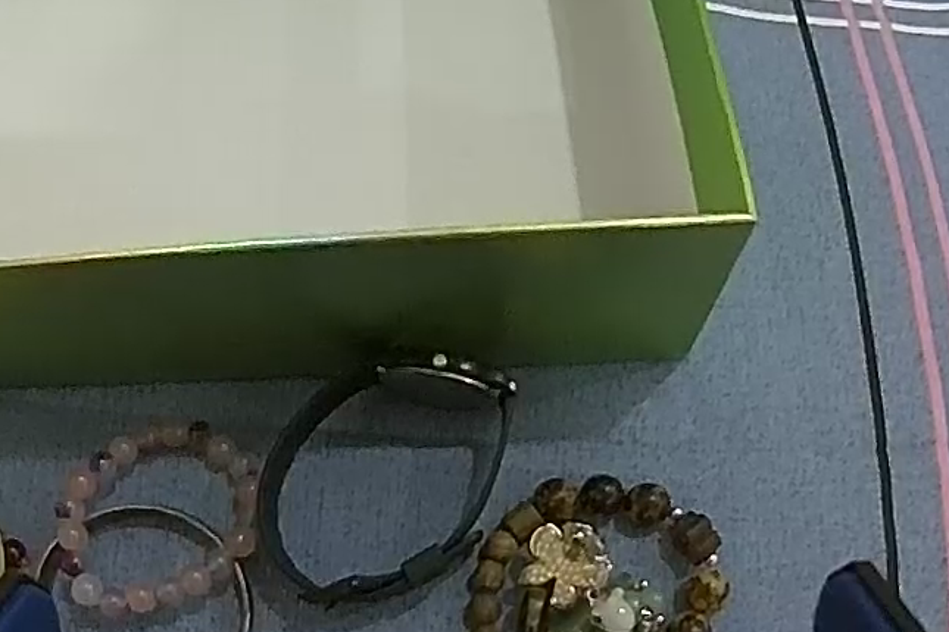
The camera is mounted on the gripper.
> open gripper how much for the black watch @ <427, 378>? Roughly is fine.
2 inches.
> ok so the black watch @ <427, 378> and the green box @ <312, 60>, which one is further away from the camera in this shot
The green box.
